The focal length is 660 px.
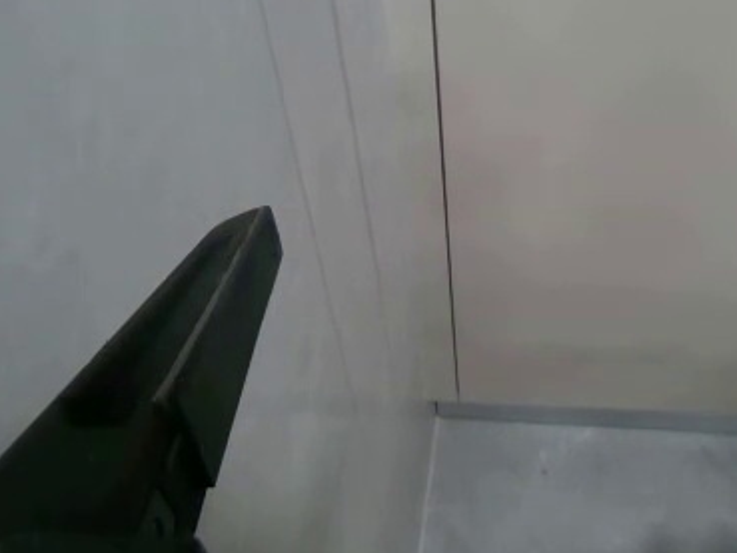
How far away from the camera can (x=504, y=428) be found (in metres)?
0.81

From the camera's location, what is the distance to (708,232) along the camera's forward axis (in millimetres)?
512

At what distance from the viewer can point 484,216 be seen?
0.55 m

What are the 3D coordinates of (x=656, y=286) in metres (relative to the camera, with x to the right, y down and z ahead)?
(0.264, 0.010, 0.565)

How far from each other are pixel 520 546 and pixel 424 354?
0.25 meters

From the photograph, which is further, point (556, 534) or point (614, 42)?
point (556, 534)

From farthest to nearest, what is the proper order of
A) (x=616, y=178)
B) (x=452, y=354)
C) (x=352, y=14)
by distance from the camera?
(x=452, y=354) → (x=616, y=178) → (x=352, y=14)

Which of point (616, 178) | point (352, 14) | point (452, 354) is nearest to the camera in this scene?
point (352, 14)

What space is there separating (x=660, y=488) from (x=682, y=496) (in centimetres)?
2.6

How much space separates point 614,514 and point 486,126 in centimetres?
49.6

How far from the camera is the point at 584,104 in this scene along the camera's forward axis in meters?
0.45

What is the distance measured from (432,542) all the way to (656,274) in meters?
0.40

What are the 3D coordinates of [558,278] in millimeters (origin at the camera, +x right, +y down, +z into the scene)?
(175, 2, 581)

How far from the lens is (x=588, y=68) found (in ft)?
1.42

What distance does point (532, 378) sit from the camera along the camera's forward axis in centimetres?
69.3

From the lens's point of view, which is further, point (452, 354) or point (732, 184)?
point (452, 354)

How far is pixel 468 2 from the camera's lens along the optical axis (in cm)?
41.7

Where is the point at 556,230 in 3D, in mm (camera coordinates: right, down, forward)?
(162, -39, 542)

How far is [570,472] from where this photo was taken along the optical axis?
0.77 metres

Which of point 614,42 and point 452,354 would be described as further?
point 452,354

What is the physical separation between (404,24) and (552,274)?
26.3 cm

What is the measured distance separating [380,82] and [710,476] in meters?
0.62

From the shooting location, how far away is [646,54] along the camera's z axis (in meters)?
0.42
